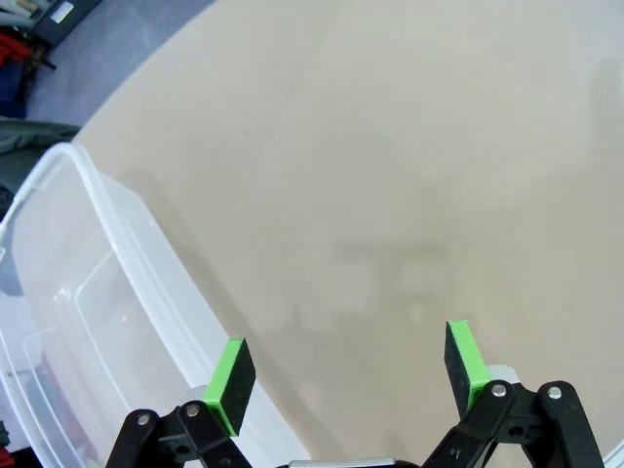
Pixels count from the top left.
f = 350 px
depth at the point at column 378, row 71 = 27.2 cm
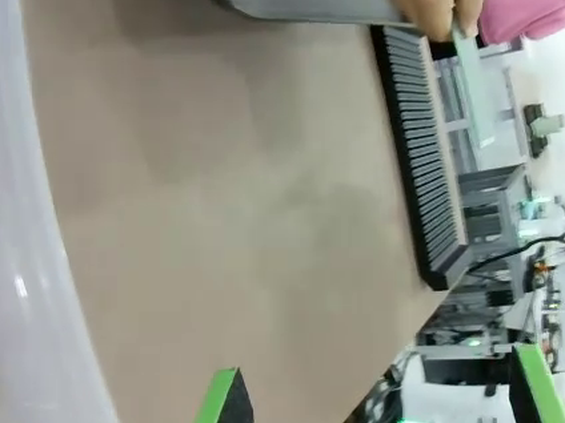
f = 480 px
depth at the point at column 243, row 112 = 46.9 cm
